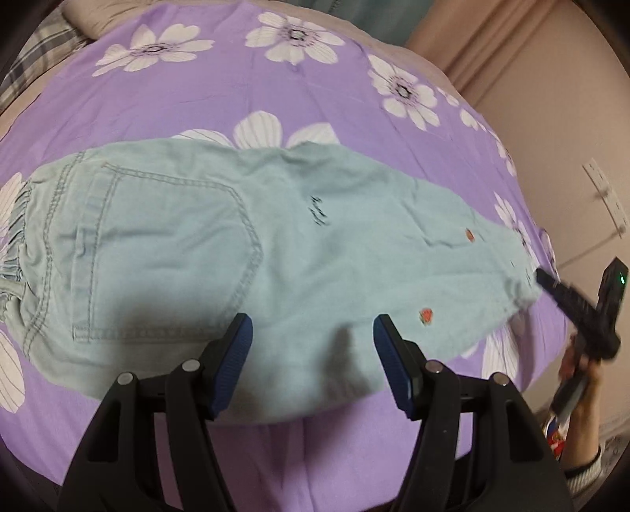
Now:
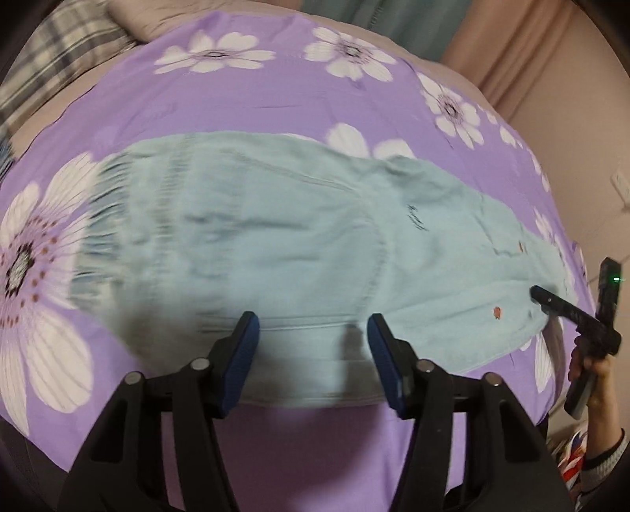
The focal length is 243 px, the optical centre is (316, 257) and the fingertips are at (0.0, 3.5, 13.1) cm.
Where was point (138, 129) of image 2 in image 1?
[66, 139]
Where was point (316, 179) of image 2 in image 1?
[190, 180]
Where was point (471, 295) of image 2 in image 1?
[382, 298]
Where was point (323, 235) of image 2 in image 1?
[187, 240]
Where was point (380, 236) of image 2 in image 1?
[253, 236]
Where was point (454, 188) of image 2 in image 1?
[376, 174]
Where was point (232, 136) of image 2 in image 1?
[112, 148]
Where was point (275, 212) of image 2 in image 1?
[141, 222]
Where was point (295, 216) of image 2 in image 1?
[158, 223]
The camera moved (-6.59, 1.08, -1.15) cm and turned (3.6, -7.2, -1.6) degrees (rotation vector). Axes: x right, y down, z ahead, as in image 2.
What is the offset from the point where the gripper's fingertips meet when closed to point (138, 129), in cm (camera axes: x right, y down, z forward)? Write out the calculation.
Match in image 1: (66, 139)
Lens distortion: too large to triangulate
Depth ≈ 17.1 cm
Right of the camera ≈ -18.2 cm
Down from the camera ≈ -13.1 cm
From the fingertips = (right, down, depth) - fingertips = (-18.2, -13.1, 17.1) - (0.0, 3.5, 13.1) = (-18.2, -16.6, 4.0) cm
Is that point where the fingertips would close? no
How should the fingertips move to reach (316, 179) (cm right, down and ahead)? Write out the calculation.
Match in image 1: (190, 180)
Lens distortion: too large to triangulate
Depth ≈ 16.6 cm
Right of the camera ≈ 0.0 cm
Down from the camera ≈ -5.6 cm
From the fingertips = (right, down, depth) - fingertips = (0.0, -5.6, 16.6) - (0.0, 3.5, 13.1) = (0.0, -9.1, 3.5) cm
Is that point where the fingertips would close? no
